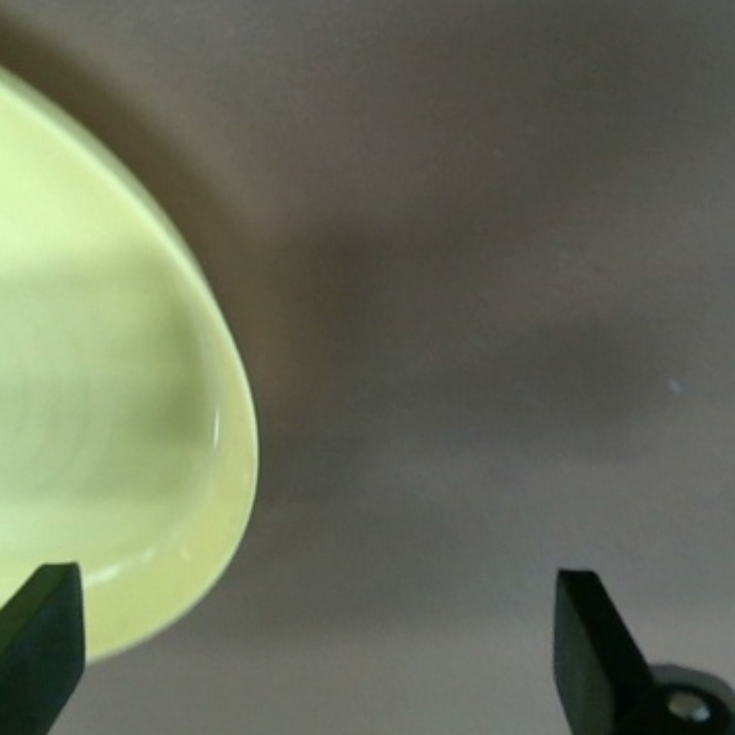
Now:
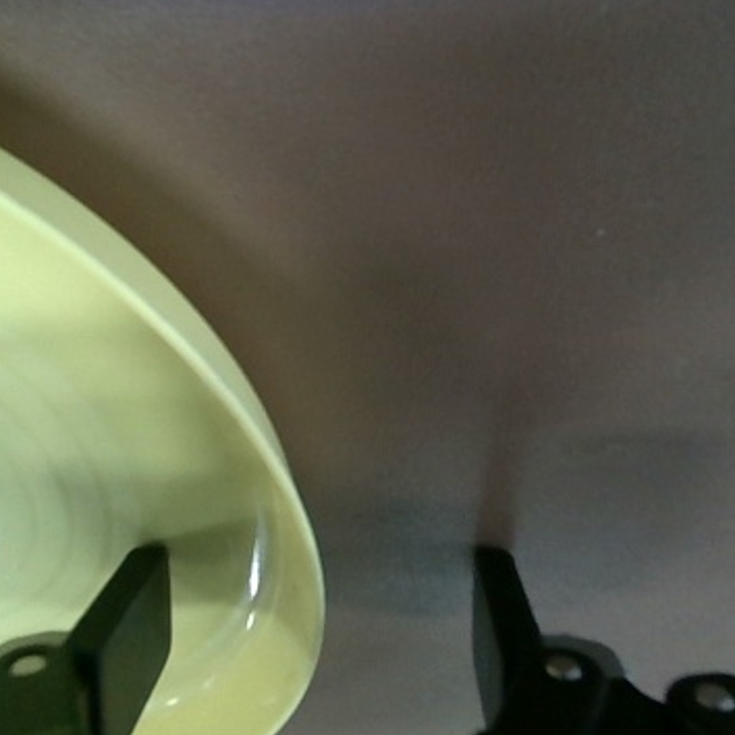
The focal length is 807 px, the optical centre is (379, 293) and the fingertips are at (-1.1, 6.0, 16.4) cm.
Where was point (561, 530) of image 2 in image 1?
[485, 410]
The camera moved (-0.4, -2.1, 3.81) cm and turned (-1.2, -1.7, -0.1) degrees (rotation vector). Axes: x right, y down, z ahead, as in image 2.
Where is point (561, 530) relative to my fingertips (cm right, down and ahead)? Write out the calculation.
Match in image 1: (485, 410)
Lens distortion: small
Corrected for the turn = (485, 410) rotated by (1.2, 1.7, 0.1) degrees = (509, 393)
Disparity in y = 393 - 530 = -137 px
Pixels from centre = 393 - 293 = 100 px
Depth = (focal length * move down - pixels from centre * move ahead) / disparity = (807 * (-2.1) - 100 * 3.81) / (-137) = (-1694.7 - 381) / (-137) = -2075.7 / (-137) = 15.2 cm
Right of the camera = (x - centre x) * depth / focal length = (561 - 379) * 15.2 / 807 = 3.4 cm
Down from the camera = (y - centre y) * depth / focal length = (530 - 293) * 15.2 / 807 = 4.5 cm
Offset = (right, down, depth) - fingertips = (3.4, 4.5, 15.2) - (-1.1, 6.0, 16.4) = (4.5, -1.5, -1.2) cm
Would the fingertips close on that exact spot? maybe
